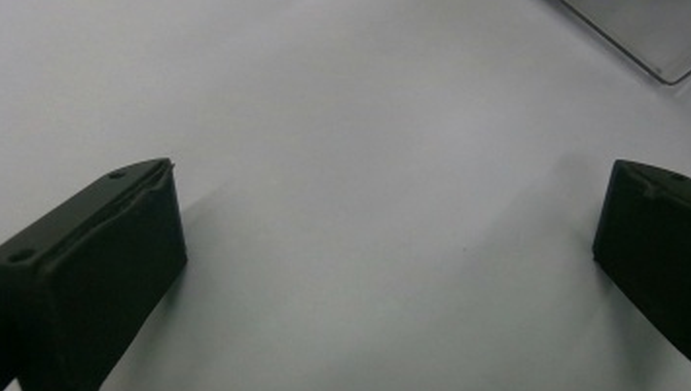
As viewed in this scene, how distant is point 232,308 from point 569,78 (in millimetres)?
103

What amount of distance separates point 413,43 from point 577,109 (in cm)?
4.7

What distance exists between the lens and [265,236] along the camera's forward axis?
97 millimetres

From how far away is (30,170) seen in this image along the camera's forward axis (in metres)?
0.104

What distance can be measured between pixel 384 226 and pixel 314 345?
1.17 inches

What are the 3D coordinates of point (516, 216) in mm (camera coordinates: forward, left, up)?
(97, -40, -5)

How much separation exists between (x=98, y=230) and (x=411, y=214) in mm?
63

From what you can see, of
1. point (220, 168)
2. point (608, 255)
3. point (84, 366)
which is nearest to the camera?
point (84, 366)

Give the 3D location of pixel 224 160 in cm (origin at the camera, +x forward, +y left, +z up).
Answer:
(10.4, 3.0, 0.9)

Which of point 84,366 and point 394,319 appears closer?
point 84,366

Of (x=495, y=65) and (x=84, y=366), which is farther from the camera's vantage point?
(x=495, y=65)

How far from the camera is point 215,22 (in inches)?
4.73

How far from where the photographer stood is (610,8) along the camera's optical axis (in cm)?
11.9

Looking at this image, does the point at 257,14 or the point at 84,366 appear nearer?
the point at 84,366

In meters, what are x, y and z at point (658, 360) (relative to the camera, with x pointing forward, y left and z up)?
(0.085, -0.065, -0.034)

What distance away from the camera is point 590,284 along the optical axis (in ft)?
0.298

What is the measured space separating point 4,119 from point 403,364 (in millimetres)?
116

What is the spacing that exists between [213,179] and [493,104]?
74 mm

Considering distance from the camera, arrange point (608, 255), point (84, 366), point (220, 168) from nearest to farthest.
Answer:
1. point (84, 366)
2. point (608, 255)
3. point (220, 168)

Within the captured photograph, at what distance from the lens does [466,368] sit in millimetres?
86

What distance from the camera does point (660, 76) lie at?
0.361ft

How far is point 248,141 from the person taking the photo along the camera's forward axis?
0.106 m

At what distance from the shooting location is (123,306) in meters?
0.068
